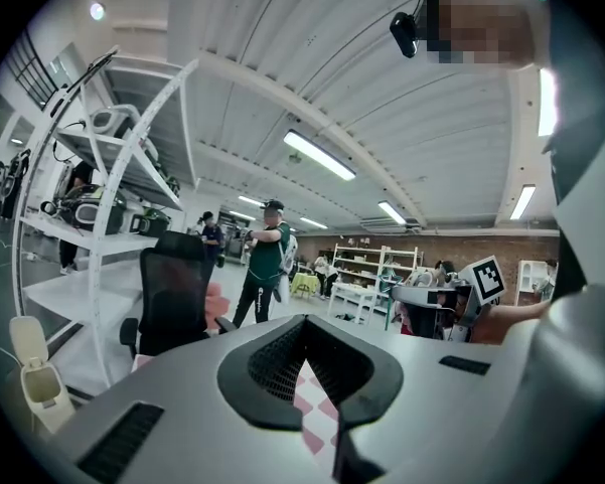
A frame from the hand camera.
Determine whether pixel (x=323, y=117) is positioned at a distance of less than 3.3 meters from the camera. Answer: Yes.
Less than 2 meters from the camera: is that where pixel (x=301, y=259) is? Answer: No.
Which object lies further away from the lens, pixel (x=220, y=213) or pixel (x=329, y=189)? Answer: Pixel (x=220, y=213).
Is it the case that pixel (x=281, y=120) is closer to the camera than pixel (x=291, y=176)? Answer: Yes.
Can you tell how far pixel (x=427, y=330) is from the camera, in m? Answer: 0.20 meters.
